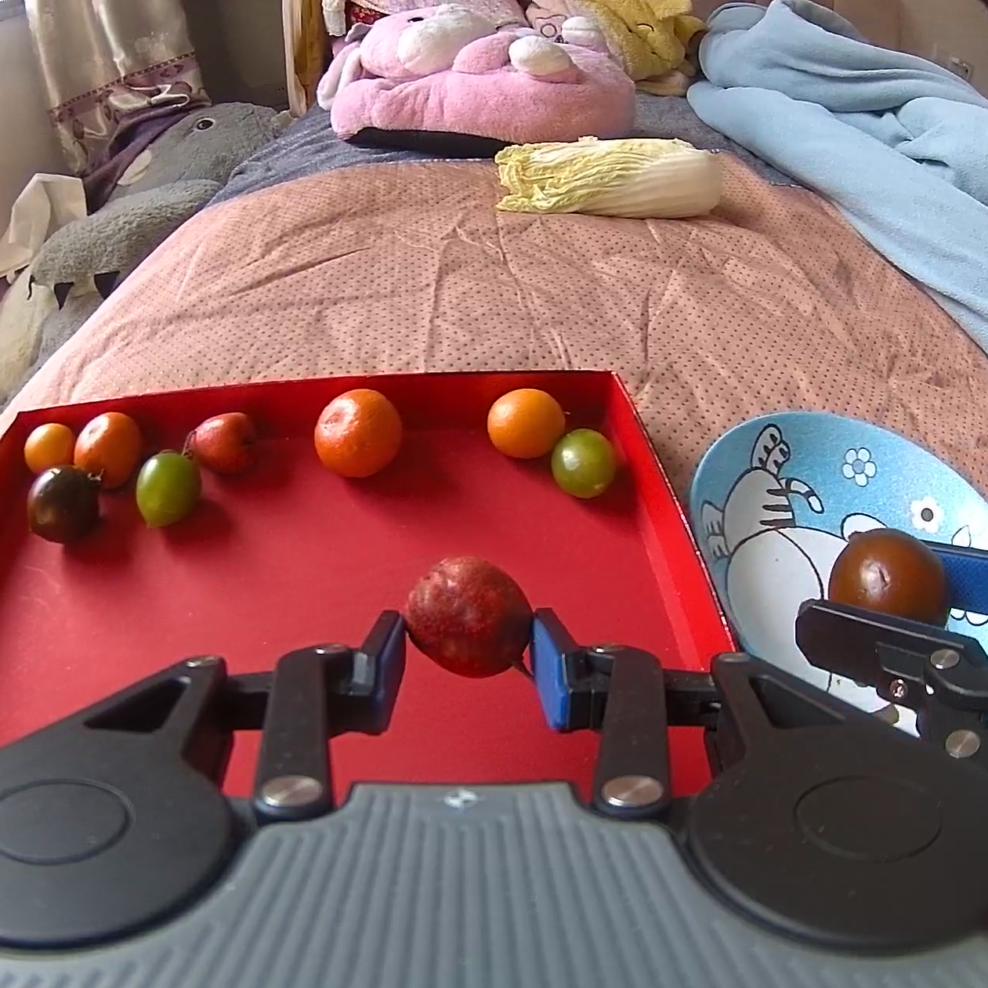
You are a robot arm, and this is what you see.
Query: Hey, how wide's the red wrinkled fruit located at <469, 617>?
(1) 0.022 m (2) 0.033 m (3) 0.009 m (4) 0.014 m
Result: (2) 0.033 m
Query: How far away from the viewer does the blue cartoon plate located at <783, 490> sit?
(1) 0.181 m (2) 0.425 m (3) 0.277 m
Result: (3) 0.277 m
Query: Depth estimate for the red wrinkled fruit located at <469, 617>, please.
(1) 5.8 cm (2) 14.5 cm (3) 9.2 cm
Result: (2) 14.5 cm
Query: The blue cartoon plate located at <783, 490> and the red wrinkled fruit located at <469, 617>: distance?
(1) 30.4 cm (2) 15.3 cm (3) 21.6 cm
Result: (3) 21.6 cm
